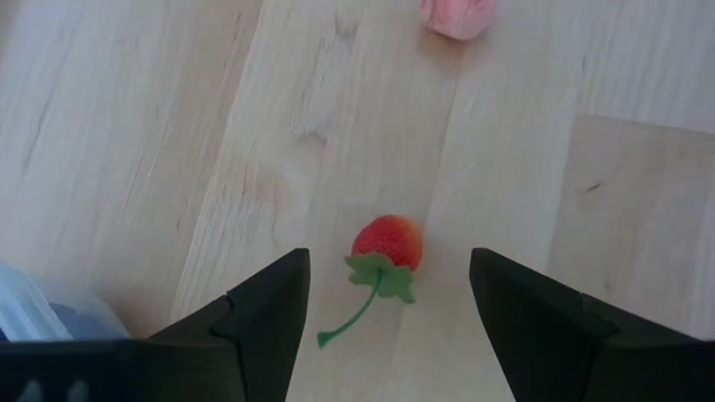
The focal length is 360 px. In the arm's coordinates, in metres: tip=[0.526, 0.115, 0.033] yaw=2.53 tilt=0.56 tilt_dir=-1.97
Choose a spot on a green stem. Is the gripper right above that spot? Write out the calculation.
Green stem: at (326, 336)
Spot straight below the gripper: (396, 269)
Error right in the image ~ -0.029 m
Error up in the image ~ -0.025 m
Image right, in the arm's axes = (cos(yaw), sin(yaw)) = (cos(2.53), sin(2.53)) = (-0.819, 0.574)
Image up, in the arm's axes = (-sin(yaw), cos(yaw)) = (-0.574, -0.819)
Move = error right * image right + error up * image up = -0.029 * (-0.819, 0.574) + (-0.025) * (-0.574, -0.819) = (0.038, 0.004) m
Goal = tip + move = (0.526, 0.115) + (0.038, 0.004) = (0.564, 0.119) m
Distance to move = sqrt(0.038**2 + 0.004**2) = 0.038 m
Lined up (within 0.02 m)? 0.038 >= 0.02, so no
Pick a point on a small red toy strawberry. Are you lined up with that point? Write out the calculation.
Small red toy strawberry: at (383, 260)
Spot straight below the gripper: (396, 269)
Error right in the image ~ -0.005 m
Error up in the image ~ 0.003 m
Image right, in the arm's axes = (cos(yaw), sin(yaw)) = (cos(2.53), sin(2.53)) = (-0.819, 0.574)
Image up, in the arm's axes = (-sin(yaw), cos(yaw)) = (-0.574, -0.819)
Move = error right * image right + error up * image up = -0.005 * (-0.819, 0.574) + 0.003 * (-0.574, -0.819) = (0.002, -0.005) m
Goal = tip + move = (0.526, 0.115) + (0.002, -0.005) = (0.528, 0.110) m
Distance to move = sqrt(0.002**2 + (-0.005)**2) = 0.005 m
Lined up (within 0.02 m)? 0.005 < 0.02, so yes
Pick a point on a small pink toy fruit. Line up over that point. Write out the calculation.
Small pink toy fruit: at (458, 26)
Spot straight below the gripper: (396, 269)
Error right in the image ~ 0.025 m
Error up in the image ~ 0.090 m
Image right, in the arm's axes = (cos(yaw), sin(yaw)) = (cos(2.53), sin(2.53)) = (-0.819, 0.574)
Image up, in the arm's axes = (-sin(yaw), cos(yaw)) = (-0.574, -0.819)
Move = error right * image right + error up * image up = 0.025 * (-0.819, 0.574) + 0.090 * (-0.574, -0.819) = (-0.072, -0.059) m
Goal = tip + move = (0.526, 0.115) + (-0.072, -0.059) = (0.454, 0.056) m
Distance to move = sqrt((-0.072)**2 + (-0.059)**2) = 0.093 m
Lined up before moving (within 0.02 m)? 0.093 >= 0.02, so no
